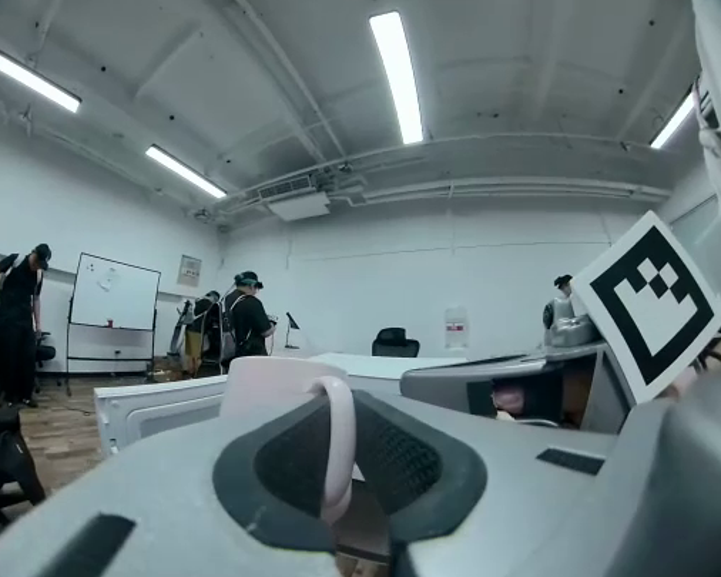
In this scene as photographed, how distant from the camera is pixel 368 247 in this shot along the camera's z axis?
3110mm

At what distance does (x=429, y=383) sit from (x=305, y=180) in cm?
293.0

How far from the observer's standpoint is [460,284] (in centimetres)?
265.8

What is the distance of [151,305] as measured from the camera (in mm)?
2291

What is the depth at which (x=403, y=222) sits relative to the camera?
3031 millimetres

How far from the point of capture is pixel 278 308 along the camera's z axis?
333.0 centimetres

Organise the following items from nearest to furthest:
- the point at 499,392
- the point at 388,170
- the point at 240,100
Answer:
the point at 499,392 < the point at 240,100 < the point at 388,170

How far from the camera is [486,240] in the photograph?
2663mm

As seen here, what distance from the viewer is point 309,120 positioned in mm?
2156

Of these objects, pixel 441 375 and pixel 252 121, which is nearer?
pixel 441 375

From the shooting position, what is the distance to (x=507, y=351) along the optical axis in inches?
91.96

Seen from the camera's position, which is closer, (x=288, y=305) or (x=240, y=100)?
(x=240, y=100)

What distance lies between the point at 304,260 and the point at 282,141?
1.783m

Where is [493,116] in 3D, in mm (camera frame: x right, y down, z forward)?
(1778, -2215, 2123)

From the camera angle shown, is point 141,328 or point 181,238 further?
point 181,238

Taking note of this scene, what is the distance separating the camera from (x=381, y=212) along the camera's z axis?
3161 mm

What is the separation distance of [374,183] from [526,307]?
262.1cm

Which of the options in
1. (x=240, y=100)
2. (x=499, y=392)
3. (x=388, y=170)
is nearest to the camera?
(x=499, y=392)

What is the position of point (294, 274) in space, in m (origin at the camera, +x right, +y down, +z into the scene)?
(-1.073, -0.233, 3.370)

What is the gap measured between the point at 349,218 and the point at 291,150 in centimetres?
133.4

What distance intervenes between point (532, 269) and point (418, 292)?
1.552m

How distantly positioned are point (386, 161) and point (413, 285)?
173.6cm

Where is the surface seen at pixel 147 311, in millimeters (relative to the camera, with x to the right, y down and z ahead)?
(-3018, 341, 2228)
